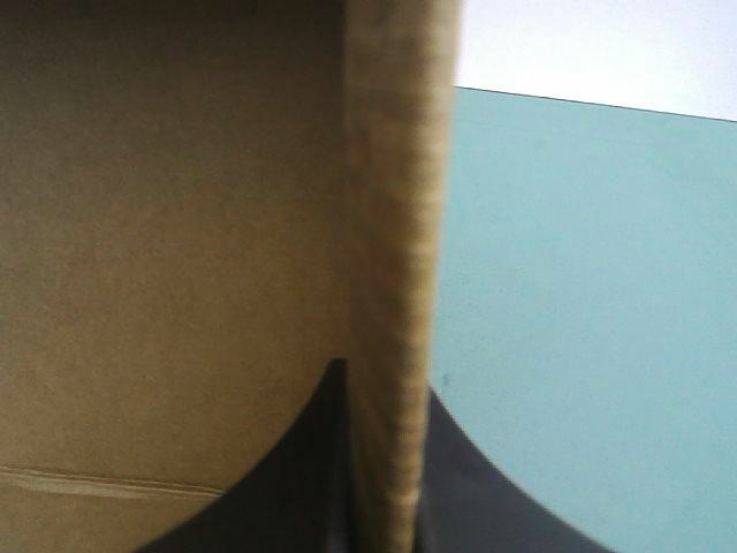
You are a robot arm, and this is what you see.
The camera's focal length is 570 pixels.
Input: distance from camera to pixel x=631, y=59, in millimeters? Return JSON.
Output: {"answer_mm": 651}
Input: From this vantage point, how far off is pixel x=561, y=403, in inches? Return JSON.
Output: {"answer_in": 19}
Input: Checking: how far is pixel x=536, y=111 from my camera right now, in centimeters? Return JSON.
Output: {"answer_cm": 65}
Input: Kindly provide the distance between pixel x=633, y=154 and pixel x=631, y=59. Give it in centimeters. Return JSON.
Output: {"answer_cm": 12}
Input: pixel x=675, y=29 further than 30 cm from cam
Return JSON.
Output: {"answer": true}
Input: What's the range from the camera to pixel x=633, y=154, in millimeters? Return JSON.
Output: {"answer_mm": 616}
